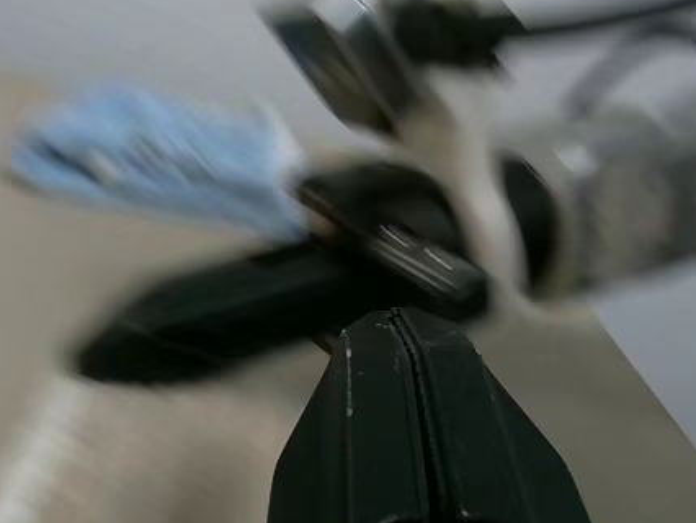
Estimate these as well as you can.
For the spot at column 234, row 229 and the spot at column 31, row 496, which is farther from the camera?
=> The spot at column 234, row 229.
The spot at column 356, row 334 vs the spot at column 175, row 200: is the first one nearer the camera?
=> Yep.
Say the depth of the spot at column 445, row 97.
=> 15.6 cm.
need distance the spot at column 234, row 229 to the spot at column 175, row 200
=> 3.5 cm.
What distance is there between the spot at column 31, row 496 and the spot at column 356, row 334?
=> 12.5 cm.
Which is the far one, the spot at column 484, row 224 or the spot at column 239, row 172?
=> The spot at column 239, row 172.
